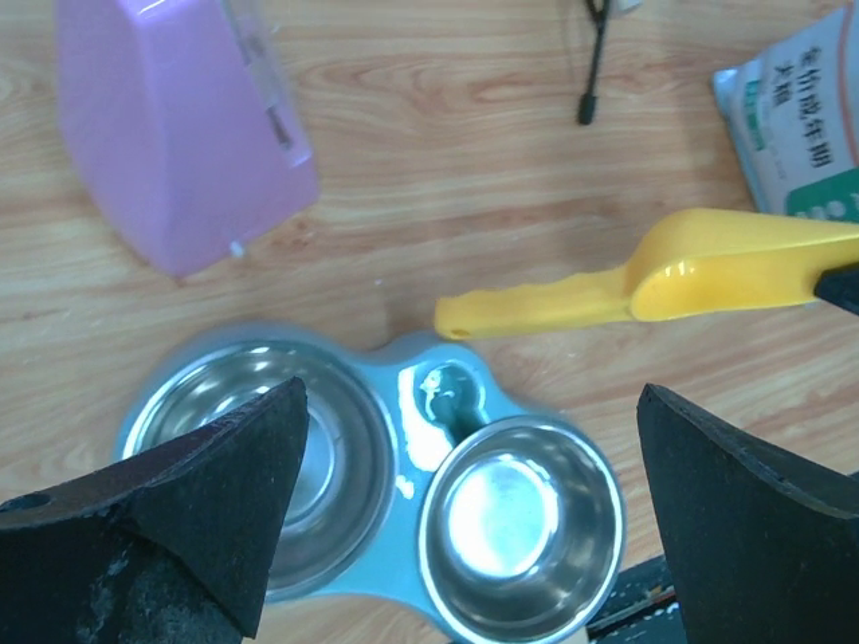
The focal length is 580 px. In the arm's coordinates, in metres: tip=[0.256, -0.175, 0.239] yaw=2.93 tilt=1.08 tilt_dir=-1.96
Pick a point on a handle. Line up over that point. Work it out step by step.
Handle: pixel (575, 302)
Going straight down, the gripper lands at: (365, 405)
Error right in the image ≈ 0.091 m
Error up in the image ≈ 0.052 m
Image right, in the arm's axes = (cos(yaw), sin(yaw)) = (cos(2.93), sin(2.93)) = (-0.978, 0.210)
Image up, in the arm's axes = (-sin(yaw), cos(yaw)) = (-0.210, -0.978)
Move = error right × image right + error up × image up = 0.091 × (-0.978, 0.210) + 0.052 × (-0.210, -0.978) = (-0.100, -0.032) m
Target = tip + move = (0.256, -0.175) + (-0.100, -0.032) = (0.156, -0.207) m
Distance to move = √((-0.100)² + (-0.032)²) = 0.105 m
Lined up already (within 0.02 m)? 0.105 ≥ 0.02, so no
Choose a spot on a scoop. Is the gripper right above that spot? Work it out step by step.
Scoop: pixel (721, 260)
Going straight down, the gripper lands at: (365, 405)
Error right in the image ≈ 0.134 m
Error up in the image ≈ 0.065 m
Image right, in the arm's axes = (cos(yaw), sin(yaw)) = (cos(2.93), sin(2.93)) = (-0.978, 0.210)
Image up, in the arm's axes = (-sin(yaw), cos(yaw)) = (-0.210, -0.978)
Move = error right × image right + error up × image up = 0.134 × (-0.978, 0.210) + 0.065 × (-0.210, -0.978) = (-0.145, -0.035) m
Target = tip + move = (0.256, -0.175) + (-0.145, -0.035) = (0.111, -0.210) m
Distance to move = √((-0.145)² + (-0.035)²) = 0.149 m
Lined up (within 0.02 m)? 0.149 ≥ 0.02, so no
